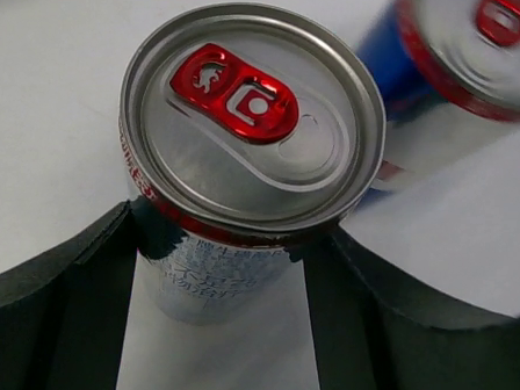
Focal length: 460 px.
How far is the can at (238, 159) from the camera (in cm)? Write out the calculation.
Physical size ≈ 4.9 cm
Edge pixels: (130, 178), (383, 135)
Size in pixels = sqrt((383 - 130)^2 + (178 - 135)^2) = 257 px
Depth = focal length * physical size / size in pixels = 460 * 4.9 / 257 = 8.8 cm
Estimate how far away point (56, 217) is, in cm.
20.4
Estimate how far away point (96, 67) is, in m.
0.23
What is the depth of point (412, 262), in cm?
23.2
